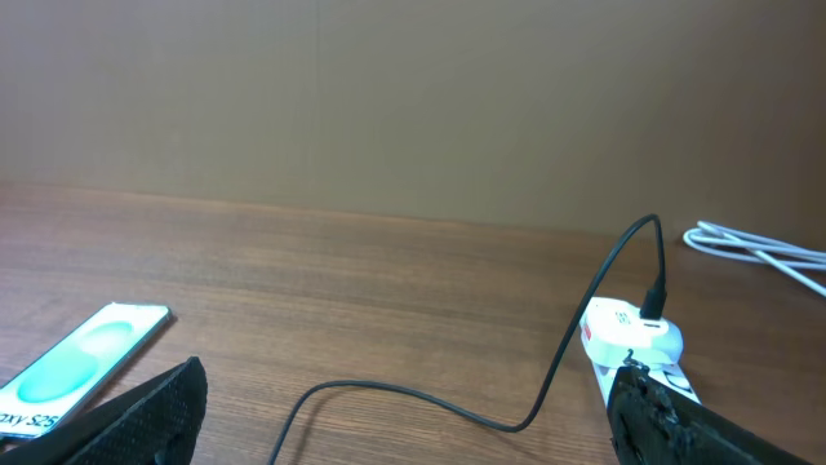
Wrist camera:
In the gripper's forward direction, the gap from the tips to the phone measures 17 cm.
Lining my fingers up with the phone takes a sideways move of 27 cm to the left.
